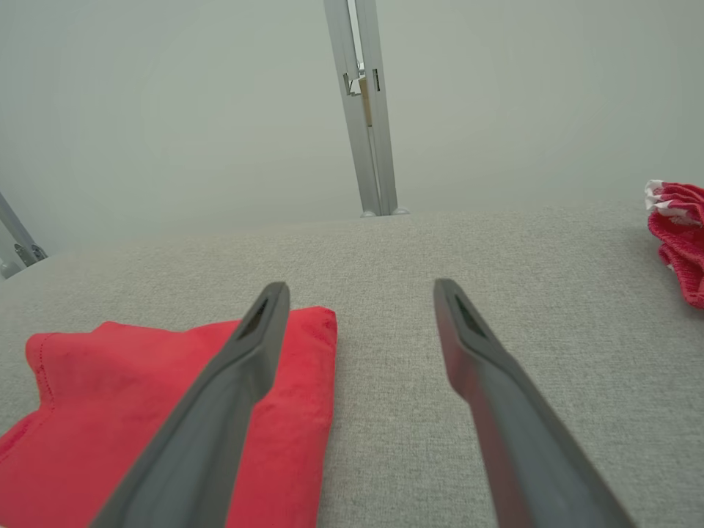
Prompt: Could you tell me how far apart pixel 316,341 and pixel 70,256 really are?
A: 11.8 centimeters B: 24.5 centimeters C: 50.6 centimeters D: 5.7 centimeters
Response: C: 50.6 centimeters

Prompt: How far is pixel 70,256 from me, looking through this camera?
A: 53.1 centimeters B: 12.0 centimeters C: 25.3 centimeters
Response: A: 53.1 centimeters

Prompt: Where along the depth axis is pixel 562,218, counting from the camera?
A: 25.6 centimeters B: 37.0 centimeters C: 77.1 centimeters D: 53.4 centimeters
Response: B: 37.0 centimeters

Prompt: Give me the range from the camera to pixel 39,227.
A: 98.1 centimeters B: 27.9 centimeters C: 52.3 centimeters D: 14.9 centimeters
Response: A: 98.1 centimeters

